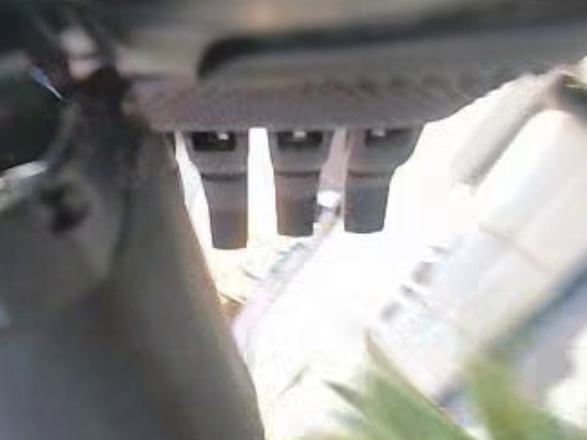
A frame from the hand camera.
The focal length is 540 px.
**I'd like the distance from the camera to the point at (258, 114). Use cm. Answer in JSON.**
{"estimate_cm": 6.9}

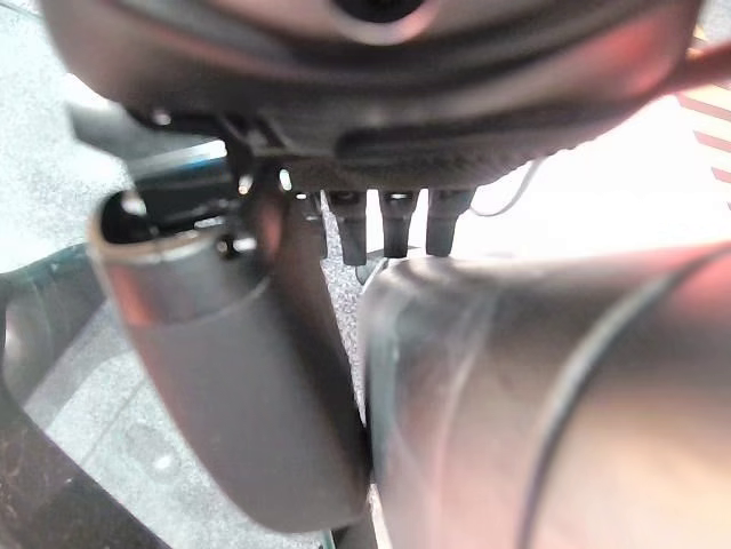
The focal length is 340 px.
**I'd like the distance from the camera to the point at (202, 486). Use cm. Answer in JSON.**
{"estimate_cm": 64.0}

